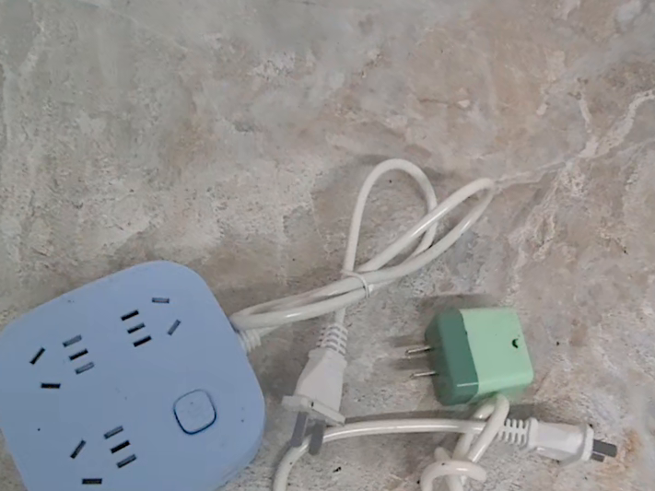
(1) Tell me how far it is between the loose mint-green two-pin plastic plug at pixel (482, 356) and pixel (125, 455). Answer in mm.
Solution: My estimate is 165mm.
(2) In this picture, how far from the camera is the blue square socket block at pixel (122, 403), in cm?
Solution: 26cm from the camera.
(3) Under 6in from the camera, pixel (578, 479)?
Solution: No
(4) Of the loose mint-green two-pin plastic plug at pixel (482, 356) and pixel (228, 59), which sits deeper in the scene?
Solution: Farther: pixel (228, 59)
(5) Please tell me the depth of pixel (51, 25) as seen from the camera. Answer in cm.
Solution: Pixel (51, 25) sits about 39cm away.
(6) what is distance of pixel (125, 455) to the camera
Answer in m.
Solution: Maybe 0.25m.
